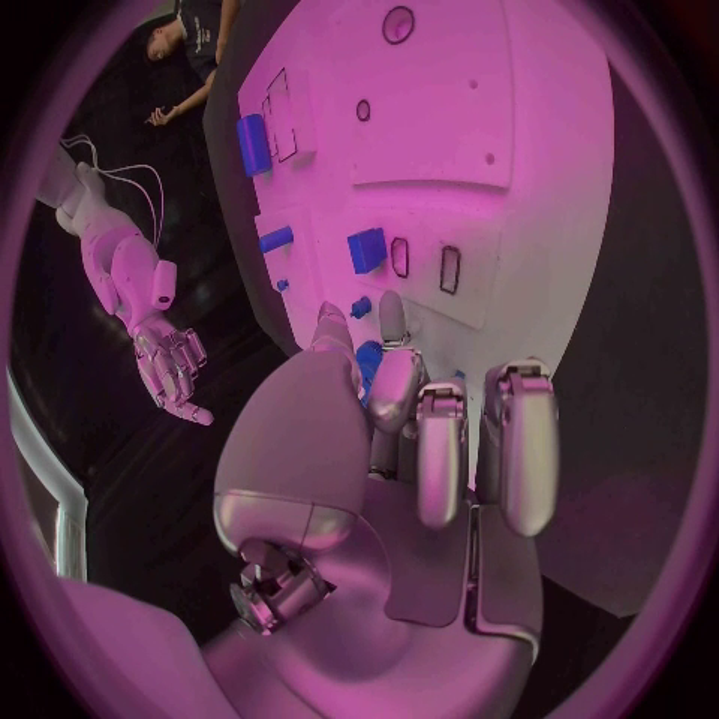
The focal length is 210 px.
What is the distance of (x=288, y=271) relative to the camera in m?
0.25

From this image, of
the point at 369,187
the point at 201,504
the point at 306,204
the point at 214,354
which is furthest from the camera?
the point at 214,354

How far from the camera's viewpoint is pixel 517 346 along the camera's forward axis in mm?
109

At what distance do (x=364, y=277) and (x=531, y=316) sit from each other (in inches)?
5.06

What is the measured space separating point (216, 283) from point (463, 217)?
1.18 m

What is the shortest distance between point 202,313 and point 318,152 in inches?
44.04

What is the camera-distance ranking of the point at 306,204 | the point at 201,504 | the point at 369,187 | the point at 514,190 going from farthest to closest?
the point at 201,504 > the point at 306,204 > the point at 369,187 > the point at 514,190

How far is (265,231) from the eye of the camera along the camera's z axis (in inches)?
9.56

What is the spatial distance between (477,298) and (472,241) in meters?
0.03

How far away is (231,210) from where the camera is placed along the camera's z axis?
35.4 cm

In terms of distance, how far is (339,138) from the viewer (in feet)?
0.40

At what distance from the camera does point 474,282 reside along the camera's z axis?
10.7cm

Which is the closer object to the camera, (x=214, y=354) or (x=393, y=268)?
(x=393, y=268)

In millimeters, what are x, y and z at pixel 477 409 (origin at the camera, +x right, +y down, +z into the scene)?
(96, 33, 155)

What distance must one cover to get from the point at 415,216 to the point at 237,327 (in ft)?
4.07

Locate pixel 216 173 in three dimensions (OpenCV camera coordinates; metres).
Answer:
(-0.348, -0.356, 0.330)

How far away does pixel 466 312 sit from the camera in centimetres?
11.9

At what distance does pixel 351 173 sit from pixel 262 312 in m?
0.44

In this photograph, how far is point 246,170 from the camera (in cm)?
17.4

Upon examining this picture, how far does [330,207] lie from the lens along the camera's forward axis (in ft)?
0.54

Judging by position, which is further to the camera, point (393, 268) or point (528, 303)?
point (393, 268)

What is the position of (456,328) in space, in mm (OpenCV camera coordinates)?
(67, -18, 138)

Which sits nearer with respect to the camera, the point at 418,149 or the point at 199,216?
the point at 418,149
